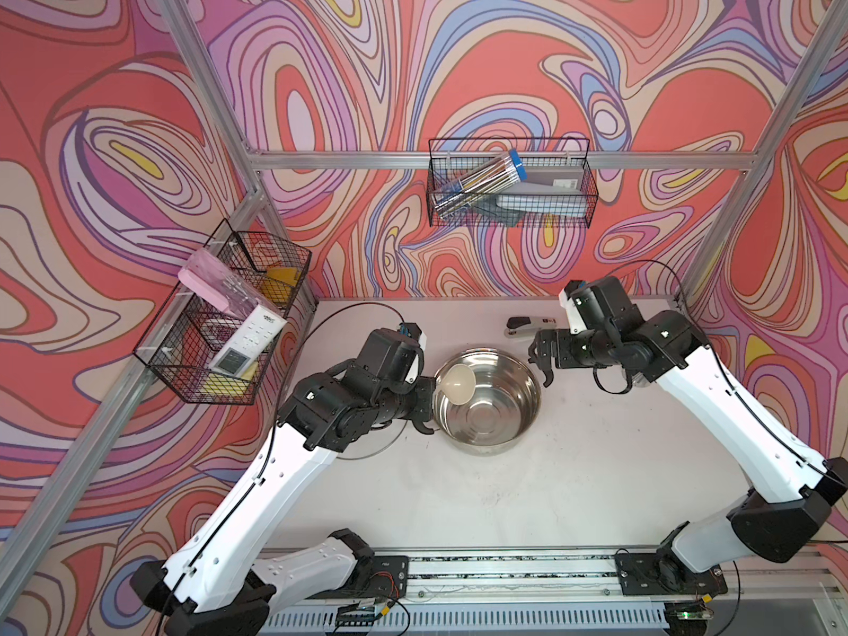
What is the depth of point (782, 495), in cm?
46.3
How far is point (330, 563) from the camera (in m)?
0.59
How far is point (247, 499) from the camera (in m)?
0.39
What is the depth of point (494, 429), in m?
0.95
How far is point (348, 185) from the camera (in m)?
0.98
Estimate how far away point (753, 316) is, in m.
0.94
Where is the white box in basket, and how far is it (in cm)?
(554, 190), 90.0 cm
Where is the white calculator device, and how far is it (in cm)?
(237, 355), 70.2 cm
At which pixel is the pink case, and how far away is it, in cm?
(231, 289), 73.4 cm
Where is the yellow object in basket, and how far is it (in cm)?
(277, 284), 79.0 cm
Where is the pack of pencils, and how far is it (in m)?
(508, 170), 0.791 m
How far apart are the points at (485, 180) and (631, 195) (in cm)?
44.4
